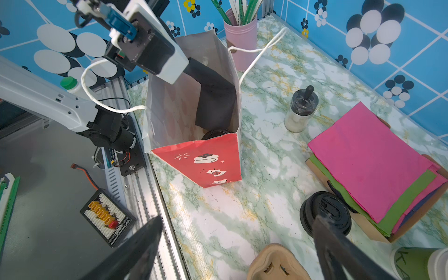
Input: Approach-axis distance from fingertips to the pink napkin at (367, 159), please.
A) 24 centimeters
B) 13 centimeters
C) 44 centimeters
Output: A) 24 centimeters
Input: how far forward must the claw go to be level with the bag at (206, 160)
A) 7 centimeters
B) 15 centimeters
Output: B) 15 centimeters
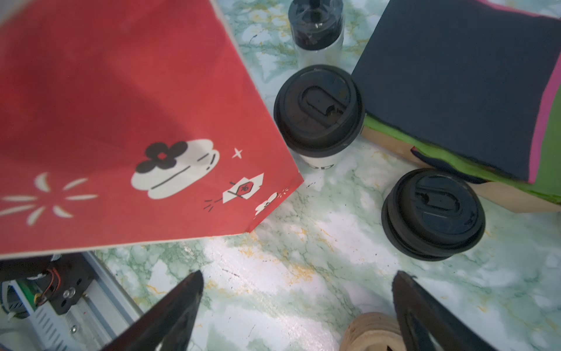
Input: Approach-axis distance from fingertips to the brown box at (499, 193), please.
A) 85 centimeters
B) 44 centimeters
C) 22 centimeters
D) 12 centimeters
Output: D) 12 centimeters
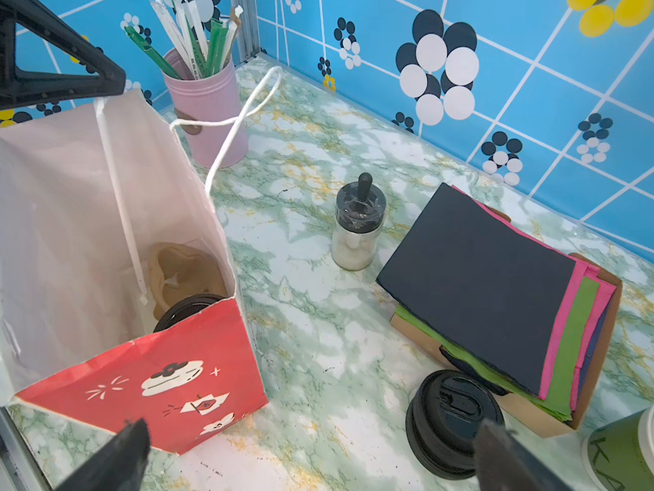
Input: Approach-axis distance from fingertips to the green cup, please.
A) 14 centimeters
B) 23 centimeters
Output: A) 14 centimeters
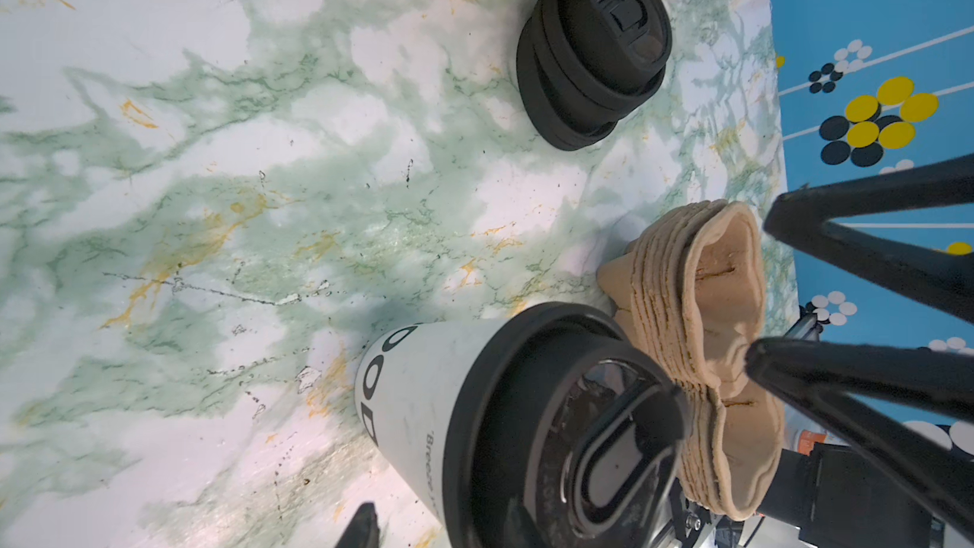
Input: Approach-axis distance from fingertips to the black sip lid at (594, 45), please.
A) 19 centimeters
B) 6 centimeters
C) 11 centimeters
Output: A) 19 centimeters
